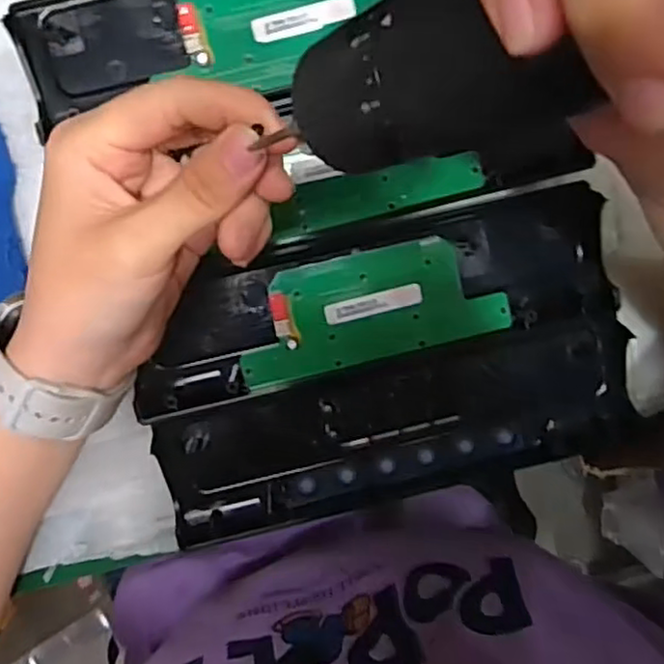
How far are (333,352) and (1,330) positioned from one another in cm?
15.2

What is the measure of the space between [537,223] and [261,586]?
0.236 meters

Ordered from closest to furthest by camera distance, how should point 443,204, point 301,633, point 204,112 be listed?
point 204,112 → point 301,633 → point 443,204

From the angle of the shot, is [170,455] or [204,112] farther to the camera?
[170,455]

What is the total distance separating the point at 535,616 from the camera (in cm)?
27.5

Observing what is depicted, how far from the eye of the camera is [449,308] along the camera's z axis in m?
0.338

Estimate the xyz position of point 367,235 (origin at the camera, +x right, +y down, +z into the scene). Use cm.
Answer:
(1.8, -4.9, 33.5)

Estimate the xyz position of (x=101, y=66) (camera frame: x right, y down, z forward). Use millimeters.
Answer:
(-110, -127, 318)

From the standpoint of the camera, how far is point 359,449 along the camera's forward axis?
1.163ft

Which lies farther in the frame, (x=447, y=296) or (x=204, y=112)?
(x=447, y=296)

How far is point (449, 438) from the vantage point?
0.357m

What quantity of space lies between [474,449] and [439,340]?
0.214 feet

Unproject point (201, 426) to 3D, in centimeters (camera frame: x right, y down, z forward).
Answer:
(-6.7, 4.8, 34.2)

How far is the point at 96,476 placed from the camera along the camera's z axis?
1.138 feet

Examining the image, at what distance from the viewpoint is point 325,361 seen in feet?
1.103

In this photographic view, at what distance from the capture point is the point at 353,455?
354mm

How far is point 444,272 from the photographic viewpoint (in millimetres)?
337

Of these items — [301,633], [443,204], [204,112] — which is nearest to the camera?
[204,112]

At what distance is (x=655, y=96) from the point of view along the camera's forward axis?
0.094 meters

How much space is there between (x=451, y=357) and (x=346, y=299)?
67mm

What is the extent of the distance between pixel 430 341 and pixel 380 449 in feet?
0.213

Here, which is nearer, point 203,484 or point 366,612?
point 366,612

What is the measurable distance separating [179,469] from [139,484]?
1.04 inches
